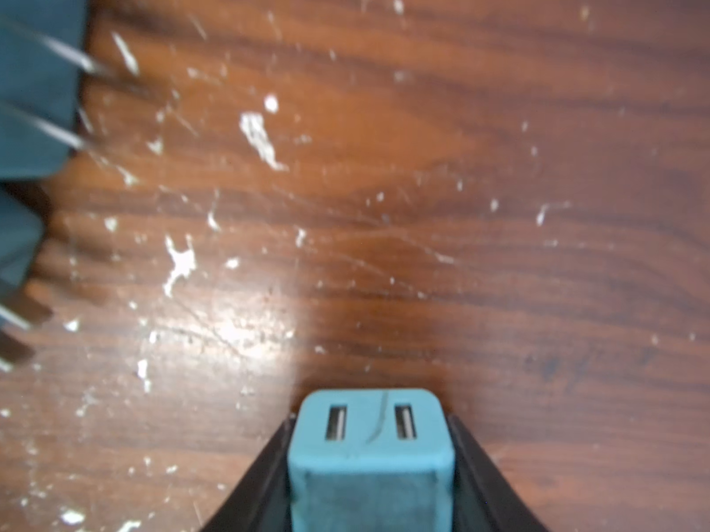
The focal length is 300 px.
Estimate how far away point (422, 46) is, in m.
0.068
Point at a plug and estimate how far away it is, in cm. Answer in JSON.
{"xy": [371, 455], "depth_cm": 7.1}
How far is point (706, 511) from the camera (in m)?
0.110
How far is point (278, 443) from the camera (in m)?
0.082
